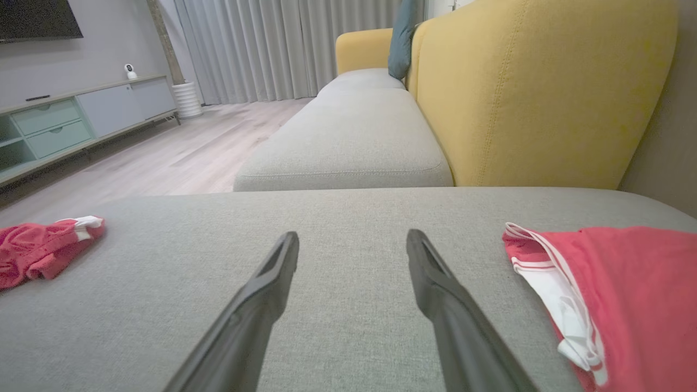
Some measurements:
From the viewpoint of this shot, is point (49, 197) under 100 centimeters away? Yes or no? No.
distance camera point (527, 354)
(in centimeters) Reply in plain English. Looking through the camera, point (527, 354) is about 20.1 centimeters away.
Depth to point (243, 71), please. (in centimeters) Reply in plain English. Point (243, 71) has a depth from the camera of 352.6 centimeters.
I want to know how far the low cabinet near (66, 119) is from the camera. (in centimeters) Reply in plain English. From the viewpoint of this photo, the low cabinet near (66, 119) is 176.0 centimeters away.
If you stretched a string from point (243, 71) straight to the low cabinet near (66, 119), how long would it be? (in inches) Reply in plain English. A straight line from point (243, 71) to the low cabinet near (66, 119) would be 88.3 inches long.
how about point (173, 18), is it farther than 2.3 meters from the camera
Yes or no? Yes.
